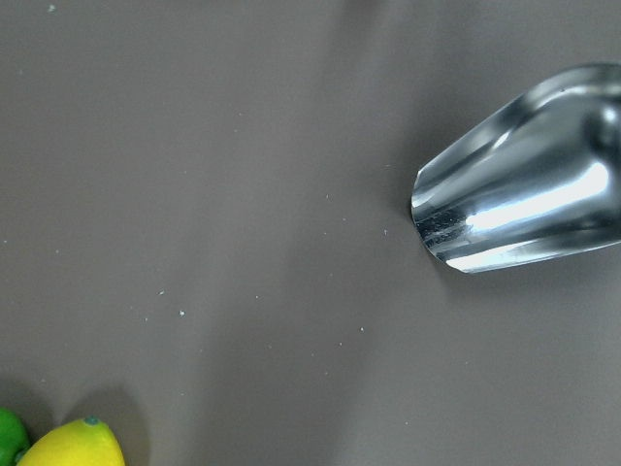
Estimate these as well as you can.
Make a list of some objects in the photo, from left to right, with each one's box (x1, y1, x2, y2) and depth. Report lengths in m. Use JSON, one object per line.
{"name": "green lime", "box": [0, 408, 30, 466], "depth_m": 0.277}
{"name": "yellow lemon", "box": [18, 416, 125, 466], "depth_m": 0.262}
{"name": "metal scoop", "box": [411, 64, 621, 273], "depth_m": 0.261}

